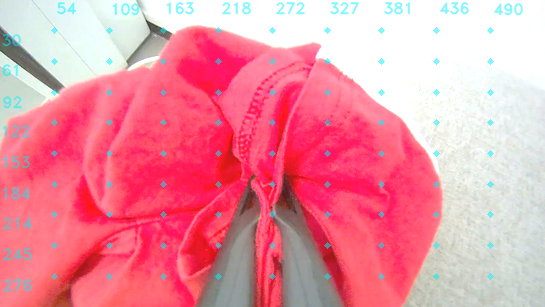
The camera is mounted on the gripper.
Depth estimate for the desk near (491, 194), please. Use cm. approximately 14.6 centimeters
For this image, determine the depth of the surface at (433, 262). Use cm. approximately 12.5 centimeters
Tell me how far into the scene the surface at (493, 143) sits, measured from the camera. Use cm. approximately 16.9 centimeters
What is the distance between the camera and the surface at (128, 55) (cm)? approximately 63.6 centimeters
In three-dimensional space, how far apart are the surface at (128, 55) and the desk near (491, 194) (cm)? approximately 79.8 centimeters
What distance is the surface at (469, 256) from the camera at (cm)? approximately 12.6 centimeters
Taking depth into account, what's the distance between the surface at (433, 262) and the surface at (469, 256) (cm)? approximately 2.3 centimeters
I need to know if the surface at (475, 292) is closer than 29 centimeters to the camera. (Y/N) Y
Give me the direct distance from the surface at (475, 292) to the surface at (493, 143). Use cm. approximately 11.6 centimeters
